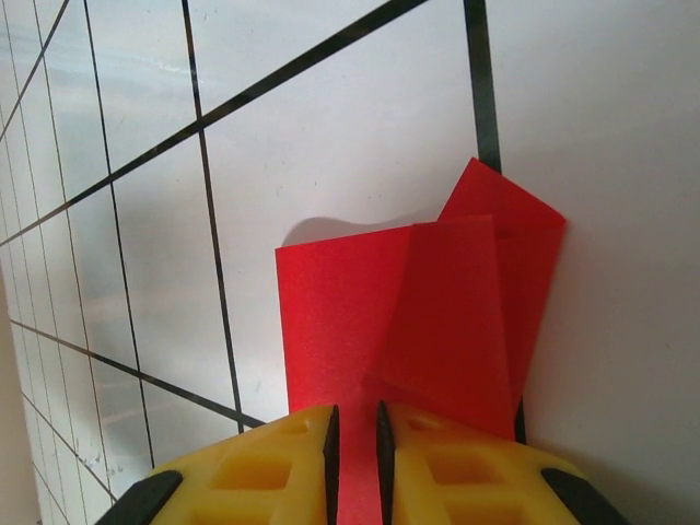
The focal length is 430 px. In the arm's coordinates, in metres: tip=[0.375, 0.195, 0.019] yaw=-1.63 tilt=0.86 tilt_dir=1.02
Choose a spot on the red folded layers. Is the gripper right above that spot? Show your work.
Red folded layers: pixel (416, 317)
Going straight down, the gripper lands at: (368, 422)
Offset right in the image ≈ 0.013 m
Offset up in the image ≈ 0.026 m
Image right, in the arm's axes = (cos(yaw), sin(yaw)) = (cos(-1.63), sin(-1.63)) = (-0.059, -0.998)
Image up, in the arm's axes = (-sin(yaw), cos(yaw)) = (0.998, -0.059)
Move = offset right × image right + offset up × image up = 0.013 × (-0.059, -0.998) + 0.026 × (0.998, -0.059) = (0.025, -0.015) m
Target = tip + move = (0.375, 0.195) + (0.025, -0.015) = (0.400, 0.180) m
Length of the move = √(0.025² + (-0.015)²) = 0.029 m
Lined up (within 0.02 m)? 0.029 ≥ 0.02, so no
